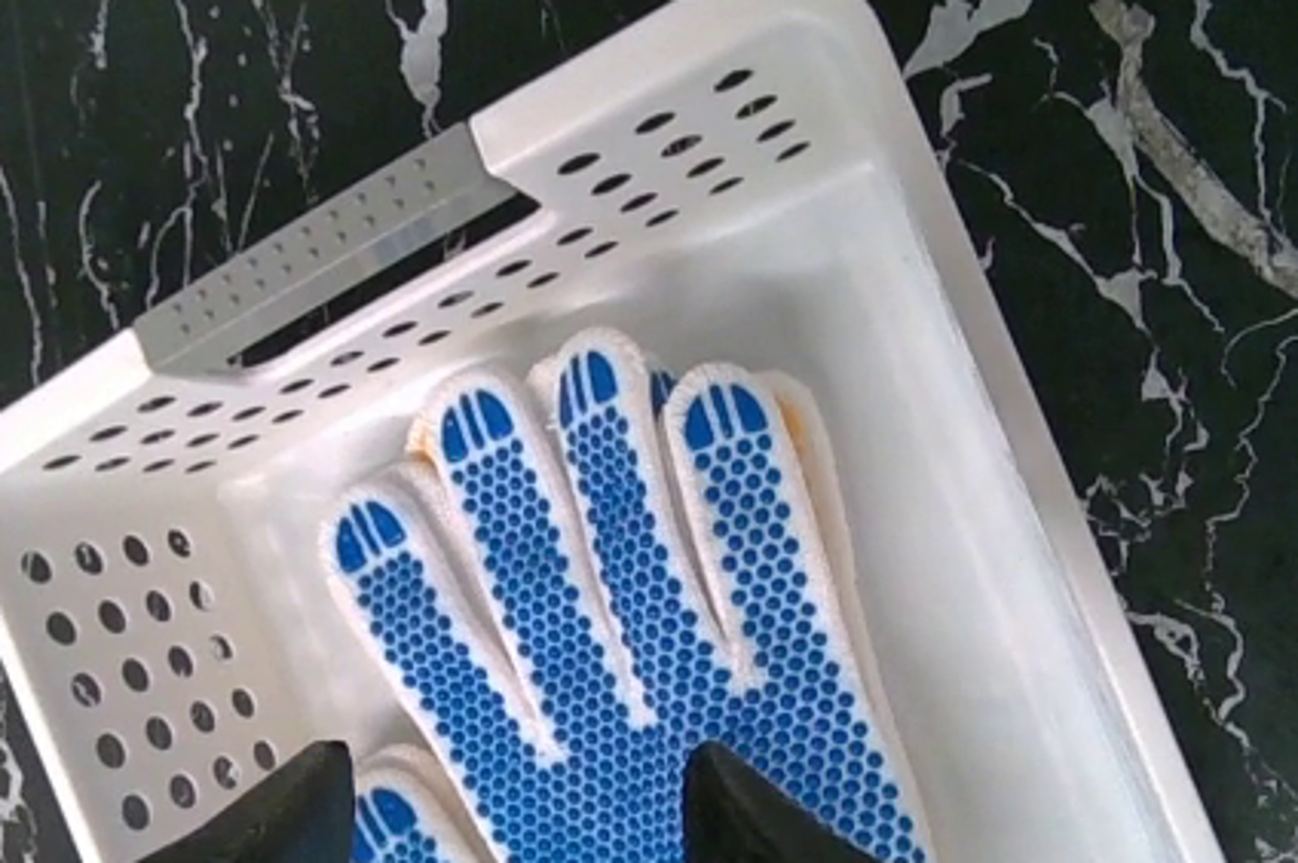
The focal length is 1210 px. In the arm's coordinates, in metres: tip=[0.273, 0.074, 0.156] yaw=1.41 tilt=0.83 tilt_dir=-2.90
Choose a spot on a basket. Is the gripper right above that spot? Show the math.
Basket: at (724, 175)
Where the gripper would land: (728, 650)
Gap right in the picture: about -0.004 m
Gap up in the picture: about 0.096 m
Picture right, in the arm's axes = (cos(yaw), sin(yaw)) = (cos(1.41), sin(1.41)) = (0.160, 0.987)
Picture up, in the arm's axes = (-sin(yaw), cos(yaw)) = (-0.987, 0.160)
Move = gap right * picture right + gap up * picture up = -0.004 * (0.160, 0.987) + 0.096 * (-0.987, 0.160) = (-0.095, 0.011) m
Target = tip + move = (0.273, 0.074) + (-0.095, 0.011) = (0.178, 0.085) m
Distance to move = sqrt((-0.095)^2 + 0.011^2) = 0.096 m
Lined up (within 0.02 m)? 0.096 >= 0.02, so no
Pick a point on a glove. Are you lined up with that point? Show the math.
Glove: at (558, 641)
Where the gripper would land: (728, 650)
Gap right in the picture: about -0.040 m
Gap up in the picture: about -0.001 m
Picture right, in the arm's axes = (cos(yaw), sin(yaw)) = (cos(1.41), sin(1.41)) = (0.160, 0.987)
Picture up, in the arm's axes = (-sin(yaw), cos(yaw)) = (-0.987, 0.160)
Move = gap right * picture right + gap up * picture up = -0.040 * (0.160, 0.987) + (-0.001) * (-0.987, 0.160) = (-0.005, -0.040) m
Target = tip + move = (0.273, 0.074) + (-0.005, -0.040) = (0.268, 0.034) m
Distance to move = sqrt((-0.005)^2 + (-0.040)^2) = 0.040 m
Lined up (within 0.02 m)? 0.040 >= 0.02, so no
